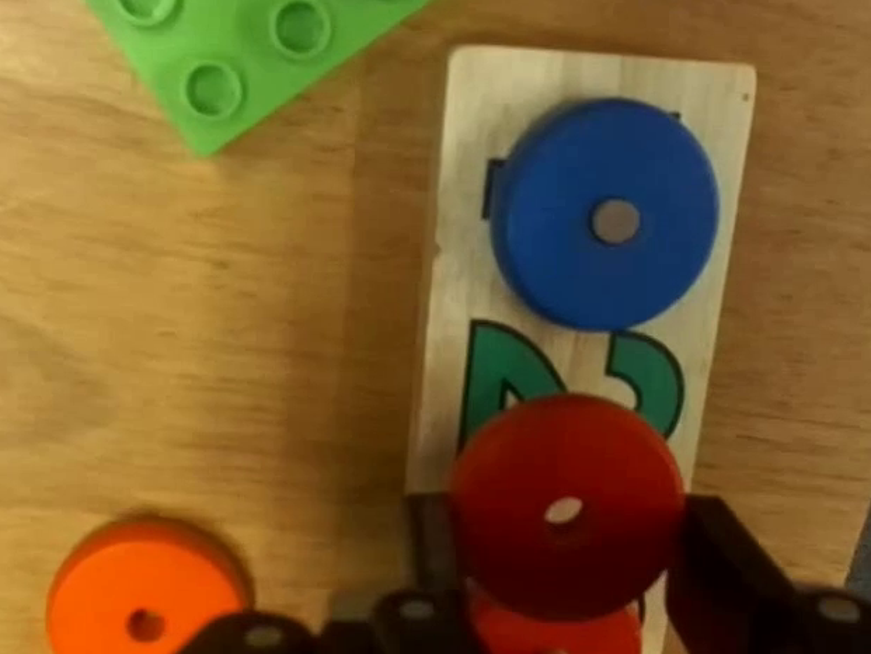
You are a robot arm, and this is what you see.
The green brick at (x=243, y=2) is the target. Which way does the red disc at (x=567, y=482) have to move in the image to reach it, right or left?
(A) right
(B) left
(B) left
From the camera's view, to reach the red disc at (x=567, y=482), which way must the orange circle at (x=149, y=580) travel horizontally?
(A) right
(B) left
(A) right
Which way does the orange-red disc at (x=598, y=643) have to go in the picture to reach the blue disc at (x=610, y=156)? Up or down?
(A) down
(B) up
(B) up
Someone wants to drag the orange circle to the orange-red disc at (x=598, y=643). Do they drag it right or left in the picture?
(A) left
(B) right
(B) right
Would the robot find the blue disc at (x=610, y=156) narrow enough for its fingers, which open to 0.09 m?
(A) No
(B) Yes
(B) Yes
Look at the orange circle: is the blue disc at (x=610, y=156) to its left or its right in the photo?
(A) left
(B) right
(B) right
